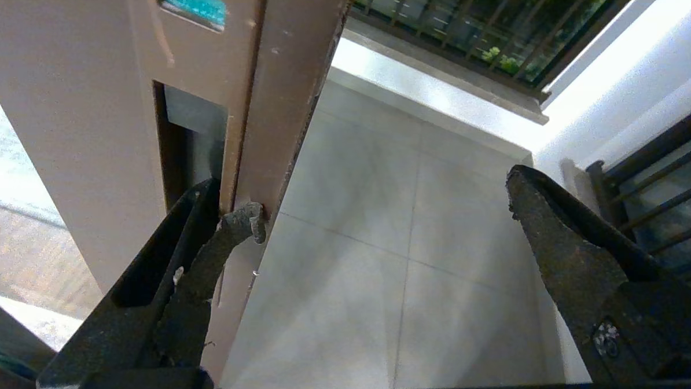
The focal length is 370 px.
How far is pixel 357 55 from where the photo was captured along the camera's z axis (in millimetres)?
1596

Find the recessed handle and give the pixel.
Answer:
(188, 140)

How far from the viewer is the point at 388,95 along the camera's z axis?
1.659 meters

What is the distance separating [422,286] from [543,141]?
926mm

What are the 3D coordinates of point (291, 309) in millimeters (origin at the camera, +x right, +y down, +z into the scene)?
(-158, 338, 1089)

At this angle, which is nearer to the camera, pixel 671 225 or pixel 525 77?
pixel 671 225

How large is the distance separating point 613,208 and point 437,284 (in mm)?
677

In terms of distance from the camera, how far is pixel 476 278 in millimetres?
1332

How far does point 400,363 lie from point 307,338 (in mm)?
305

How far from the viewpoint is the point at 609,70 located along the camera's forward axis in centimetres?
135.6

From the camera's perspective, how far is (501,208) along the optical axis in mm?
1517

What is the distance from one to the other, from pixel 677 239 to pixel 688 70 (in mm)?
515

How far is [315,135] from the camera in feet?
4.616

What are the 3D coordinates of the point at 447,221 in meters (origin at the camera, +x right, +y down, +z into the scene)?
(0.383, 0.101, 1.402)

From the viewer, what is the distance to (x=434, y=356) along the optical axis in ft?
3.854

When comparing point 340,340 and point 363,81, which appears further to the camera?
point 363,81

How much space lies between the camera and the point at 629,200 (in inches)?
50.36
